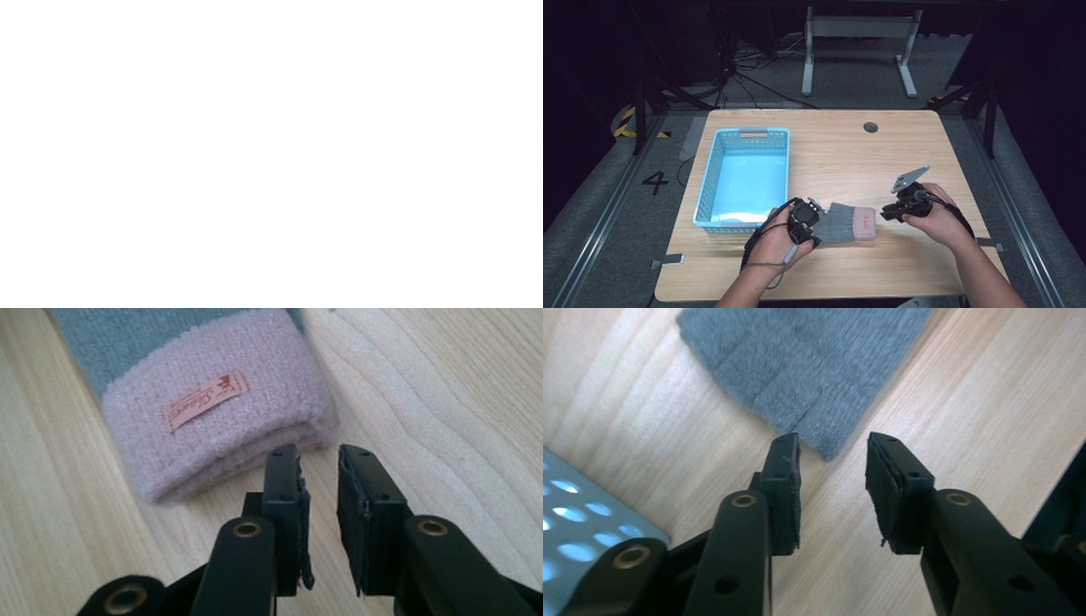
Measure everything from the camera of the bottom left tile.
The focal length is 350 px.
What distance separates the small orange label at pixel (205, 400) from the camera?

In camera coordinates, the small orange label at pixel (205, 400) has a depth of 12.3 centimeters.

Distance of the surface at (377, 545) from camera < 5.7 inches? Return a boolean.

True

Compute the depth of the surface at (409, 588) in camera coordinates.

The estimated depth of the surface at (409, 588) from the camera is 6.9 centimeters.

